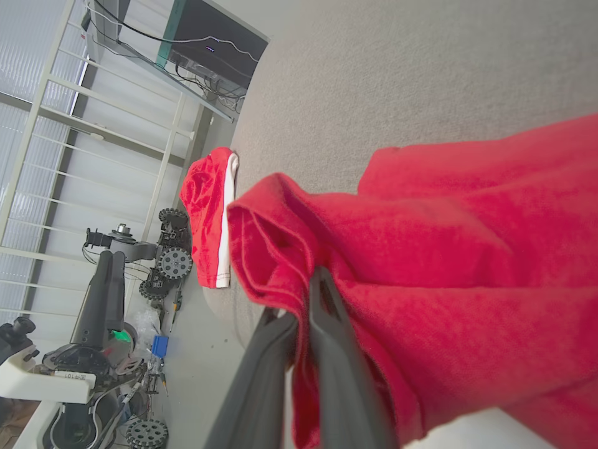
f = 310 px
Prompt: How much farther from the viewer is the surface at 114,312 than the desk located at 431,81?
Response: ~9.1 centimetres

